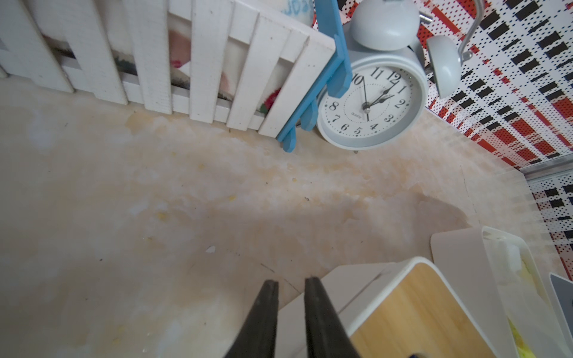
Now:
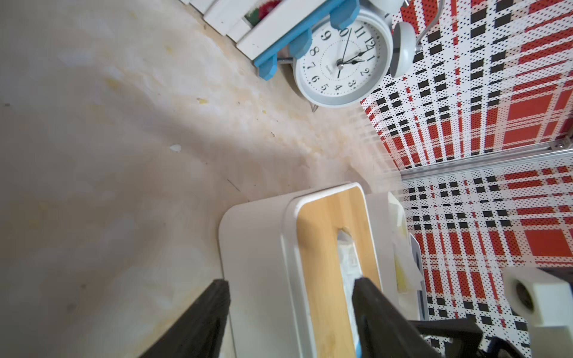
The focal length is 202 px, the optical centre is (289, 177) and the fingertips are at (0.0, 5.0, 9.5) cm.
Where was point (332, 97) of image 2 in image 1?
[370, 136]
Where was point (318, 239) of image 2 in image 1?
out of view
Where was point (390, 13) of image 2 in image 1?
[405, 45]
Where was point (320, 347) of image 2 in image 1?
out of view
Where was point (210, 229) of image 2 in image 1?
[245, 317]
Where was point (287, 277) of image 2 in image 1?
out of view
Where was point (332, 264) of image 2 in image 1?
out of view
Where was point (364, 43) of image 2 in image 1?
[387, 80]
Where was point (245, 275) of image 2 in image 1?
out of view
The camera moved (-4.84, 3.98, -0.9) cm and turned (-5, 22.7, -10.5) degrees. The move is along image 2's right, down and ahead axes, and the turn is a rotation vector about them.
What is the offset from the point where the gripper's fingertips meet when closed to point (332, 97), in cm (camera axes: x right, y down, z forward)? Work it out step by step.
Match in image 1: (370, 136)
Lens distortion: small
Corrected for the turn = (370, 136) rotated by (5, -22.7, 10.5) degrees = (294, 129)
Shift in x = 294 - 332 = -38 px
Pixels from centre = 294 - 289 = 5 px
Depth = (focal length · move right - pixels from centre · move ahead) / shift = (202 · (-4.84) - 5 · (-0.9)) / (-38) = (-977.68 - (-4.5)) / (-38) = -973.18 / (-38) = 25.6 cm
Right of the camera ≈ 5.4 cm
Down from the camera ≈ -9.5 cm
Offset = (right, down, depth) - fingertips = (5.4, -9.5, 25.6) - (0.0, 5.0, 9.5) = (5.4, -14.5, 16.1) cm
Would the fingertips close on that exact spot? no
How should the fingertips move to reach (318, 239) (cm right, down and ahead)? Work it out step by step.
Match in image 1: out of view, so can't triangulate
Estimated depth ≈ 11.6 cm
Right of the camera ≈ 1.7 cm
Down from the camera ≈ 3.4 cm
Offset = (right, down, depth) - fingertips = (1.7, 3.4, 11.6) - (0.0, 5.0, 9.5) = (1.7, -1.6, 2.1) cm
Would the fingertips close on that exact spot? no
